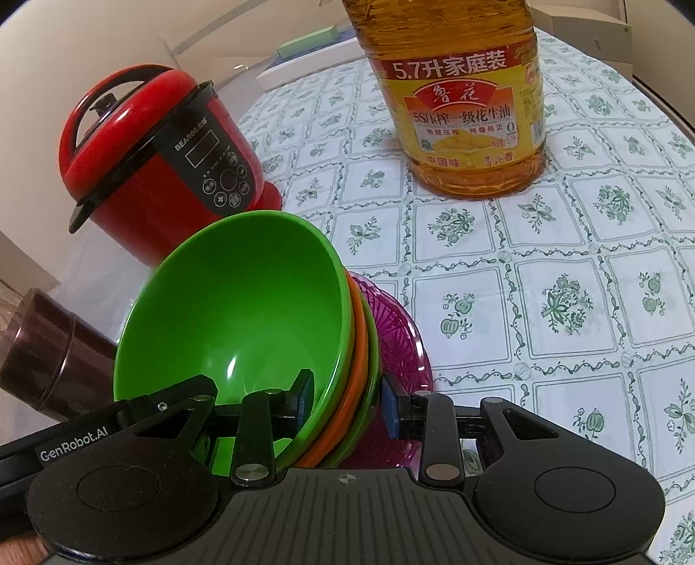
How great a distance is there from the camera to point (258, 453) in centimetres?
6.4

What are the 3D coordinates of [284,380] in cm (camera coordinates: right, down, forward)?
(-3.4, 4.4, 17.2)

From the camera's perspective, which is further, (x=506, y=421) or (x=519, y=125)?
(x=519, y=125)

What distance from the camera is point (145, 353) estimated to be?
0.160m

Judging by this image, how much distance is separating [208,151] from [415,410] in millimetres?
315

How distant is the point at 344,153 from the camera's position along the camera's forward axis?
1.394ft

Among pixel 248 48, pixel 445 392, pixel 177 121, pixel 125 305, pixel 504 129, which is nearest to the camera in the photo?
pixel 445 392

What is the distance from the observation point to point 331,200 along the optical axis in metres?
0.376

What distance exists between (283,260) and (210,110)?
0.240 meters

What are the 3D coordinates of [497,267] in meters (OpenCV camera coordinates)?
(0.124, -0.026, 0.246)

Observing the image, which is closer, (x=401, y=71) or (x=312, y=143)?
(x=401, y=71)

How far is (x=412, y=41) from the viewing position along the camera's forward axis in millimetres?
189

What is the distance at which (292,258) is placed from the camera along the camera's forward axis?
0.165m

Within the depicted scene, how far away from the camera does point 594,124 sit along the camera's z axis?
28.0 centimetres

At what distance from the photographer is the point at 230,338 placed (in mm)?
191

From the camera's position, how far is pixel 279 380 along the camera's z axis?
0.571 feet

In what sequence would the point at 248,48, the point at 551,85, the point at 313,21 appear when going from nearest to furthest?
the point at 551,85 → the point at 313,21 → the point at 248,48

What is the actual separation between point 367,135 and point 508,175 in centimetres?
23.7

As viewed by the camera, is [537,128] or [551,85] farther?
[551,85]

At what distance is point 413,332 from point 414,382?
0.032 metres

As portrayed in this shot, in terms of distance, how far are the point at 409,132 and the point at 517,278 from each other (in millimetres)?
173

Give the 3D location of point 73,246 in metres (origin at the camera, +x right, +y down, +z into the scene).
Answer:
(-0.945, -0.183, 0.817)

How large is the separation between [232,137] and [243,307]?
23.9 cm
